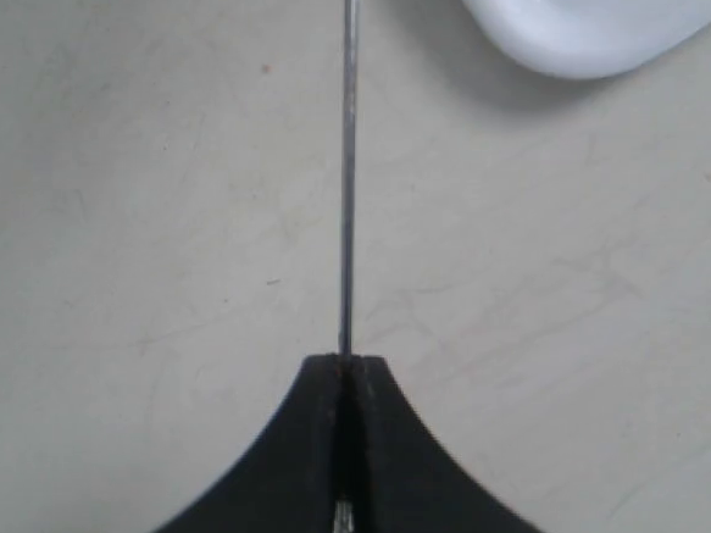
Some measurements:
depth reading for the spot at pixel [523, 277] (cm): 17.3
3D distance between the spot at pixel [523, 277] and the spot at pixel [275, 366] (cm): 8.1
farthest of the spot at pixel [604, 40] and the spot at pixel [275, 366]: spot at pixel [275, 366]
depth at the spot at pixel [590, 233] (cm): 16.9
range to the spot at pixel [590, 376] (cm): 17.3
the spot at pixel [205, 500] distance from lens (cm): 7.0
the spot at pixel [143, 121] camera depth (cm): 19.1
